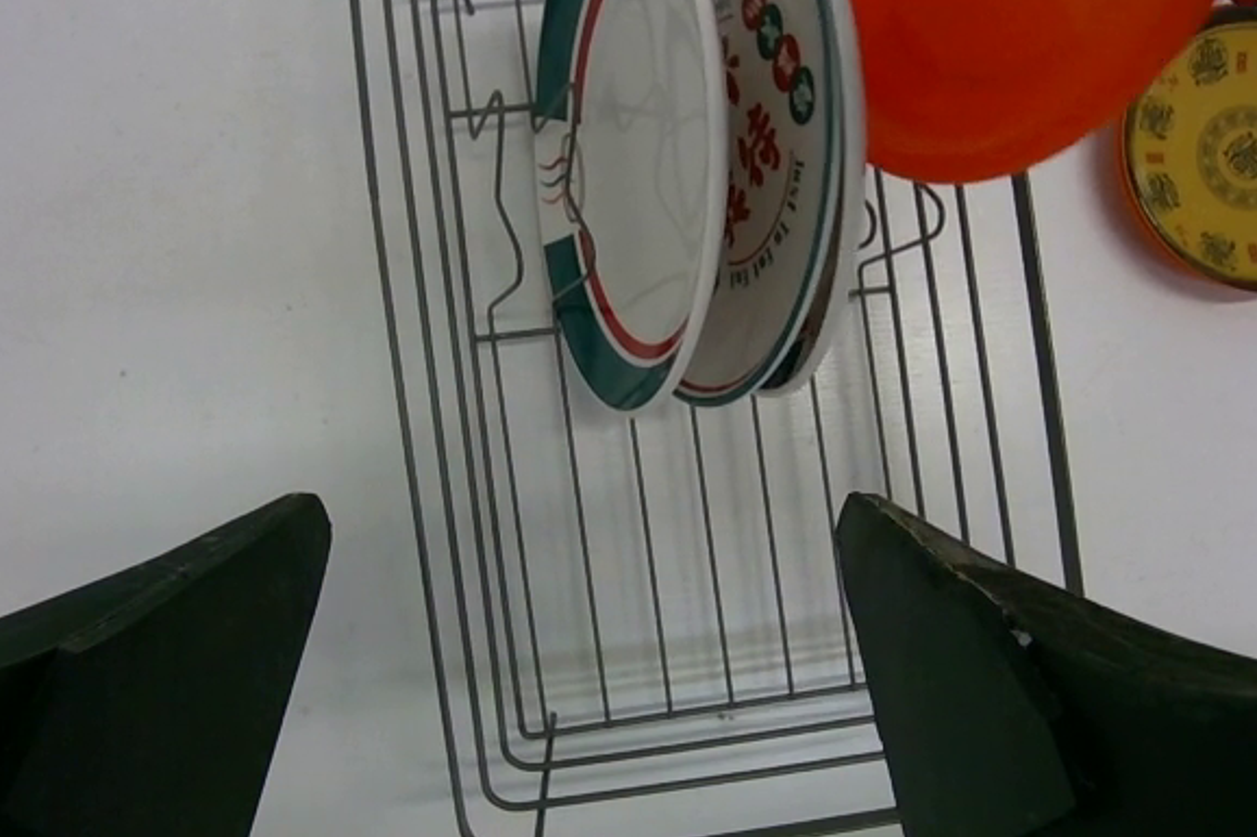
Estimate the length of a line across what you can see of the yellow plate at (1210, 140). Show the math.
True size: about 13.2 cm
Opposite edges: (1210, 29), (1210, 277)
Apparent size = 277 - 29 = 248 px
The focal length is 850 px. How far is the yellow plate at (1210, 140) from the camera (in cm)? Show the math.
Depth = focal length * true size / apparent size = 850 * 13.2 / 248 = 45.2 cm
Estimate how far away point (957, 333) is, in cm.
43.7
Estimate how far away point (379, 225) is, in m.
0.420
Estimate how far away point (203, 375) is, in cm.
41.5
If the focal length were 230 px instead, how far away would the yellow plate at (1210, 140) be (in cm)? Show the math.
Depth = focal length * true size / apparent size = 230 * 13.2 / 248 = 12.2 cm
